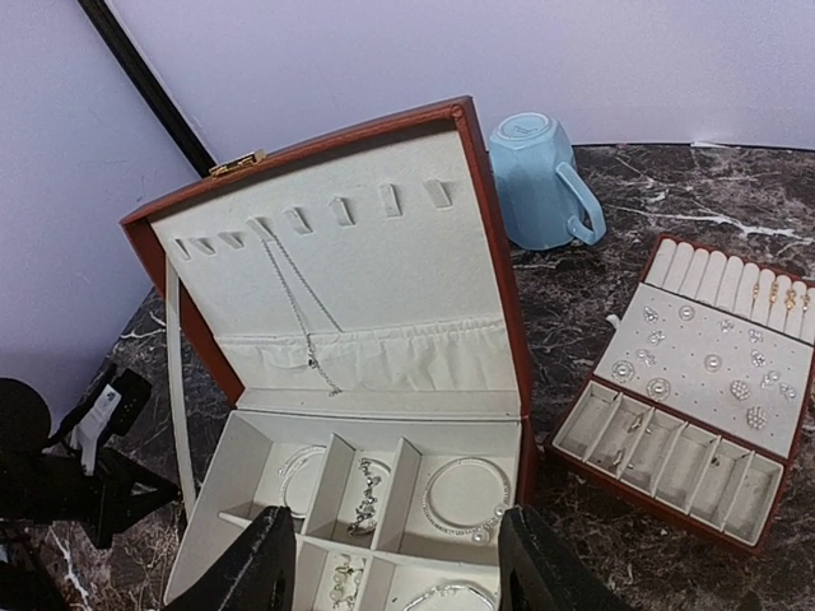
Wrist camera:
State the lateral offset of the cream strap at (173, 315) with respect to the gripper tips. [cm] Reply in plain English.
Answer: To line the gripper up with the cream strap at (173, 315), it needs to move 15.8 cm to the left.
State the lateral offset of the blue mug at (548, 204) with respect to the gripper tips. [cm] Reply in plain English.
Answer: To line the gripper up with the blue mug at (548, 204), it needs to move 12.9 cm to the right.
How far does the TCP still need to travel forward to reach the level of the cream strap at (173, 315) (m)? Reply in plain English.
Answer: The remaining forward travel before the fingers are even with the cream strap at (173, 315) is 0.188 m.
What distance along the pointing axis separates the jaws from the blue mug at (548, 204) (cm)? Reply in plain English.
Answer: The blue mug at (548, 204) lies ahead of the gripper tips, along the gripper axis, by 29.5 cm.
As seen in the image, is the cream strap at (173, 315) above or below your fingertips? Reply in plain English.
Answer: The cream strap at (173, 315) appears above the fingertips in the image.
